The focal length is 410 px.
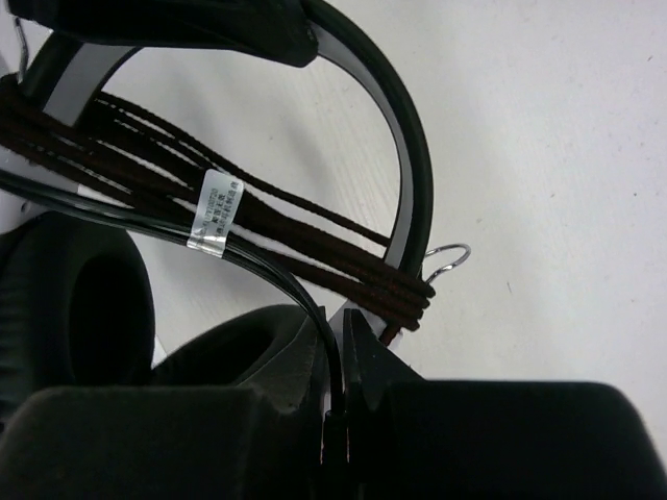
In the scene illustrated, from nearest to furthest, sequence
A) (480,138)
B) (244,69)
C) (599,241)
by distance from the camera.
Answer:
(244,69) < (480,138) < (599,241)

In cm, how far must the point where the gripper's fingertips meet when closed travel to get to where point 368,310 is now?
1.3

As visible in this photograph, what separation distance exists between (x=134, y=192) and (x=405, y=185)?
0.088 meters

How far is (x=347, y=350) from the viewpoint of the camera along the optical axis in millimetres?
103

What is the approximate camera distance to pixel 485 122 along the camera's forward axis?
31.3cm

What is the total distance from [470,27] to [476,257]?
0.174m

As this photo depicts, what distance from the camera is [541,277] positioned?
1.106ft

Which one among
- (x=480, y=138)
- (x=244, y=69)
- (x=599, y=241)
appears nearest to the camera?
(x=244, y=69)

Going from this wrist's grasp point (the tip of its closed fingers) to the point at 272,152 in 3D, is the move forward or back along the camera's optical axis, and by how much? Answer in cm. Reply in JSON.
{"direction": "forward", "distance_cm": 15.2}

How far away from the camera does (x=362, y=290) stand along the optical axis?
142mm

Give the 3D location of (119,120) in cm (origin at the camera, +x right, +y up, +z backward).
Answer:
(-8.2, 5.0, -15.2)

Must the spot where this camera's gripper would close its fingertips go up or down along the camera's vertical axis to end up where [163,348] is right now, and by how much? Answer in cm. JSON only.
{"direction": "down", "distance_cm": 5.1}

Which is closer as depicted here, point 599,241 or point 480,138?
point 480,138

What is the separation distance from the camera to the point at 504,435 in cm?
3.2

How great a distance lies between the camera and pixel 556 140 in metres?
0.321

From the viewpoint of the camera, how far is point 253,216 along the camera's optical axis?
0.133 meters

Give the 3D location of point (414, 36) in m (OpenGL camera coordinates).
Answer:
(0.055, 0.158, -0.298)

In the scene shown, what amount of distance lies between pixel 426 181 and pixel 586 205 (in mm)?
261

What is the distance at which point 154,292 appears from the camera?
0.307 m

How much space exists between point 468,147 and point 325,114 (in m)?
0.112

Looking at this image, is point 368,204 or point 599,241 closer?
point 368,204

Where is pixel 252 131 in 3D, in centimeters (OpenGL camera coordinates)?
(-6.2, 8.8, -29.7)

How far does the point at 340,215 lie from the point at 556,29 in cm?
21.6

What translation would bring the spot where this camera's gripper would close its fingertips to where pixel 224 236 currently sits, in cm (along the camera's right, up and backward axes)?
(-3.0, 2.8, 3.3)

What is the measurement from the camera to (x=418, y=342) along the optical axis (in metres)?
0.335

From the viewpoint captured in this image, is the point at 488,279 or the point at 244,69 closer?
the point at 244,69

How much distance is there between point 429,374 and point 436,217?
0.428ft
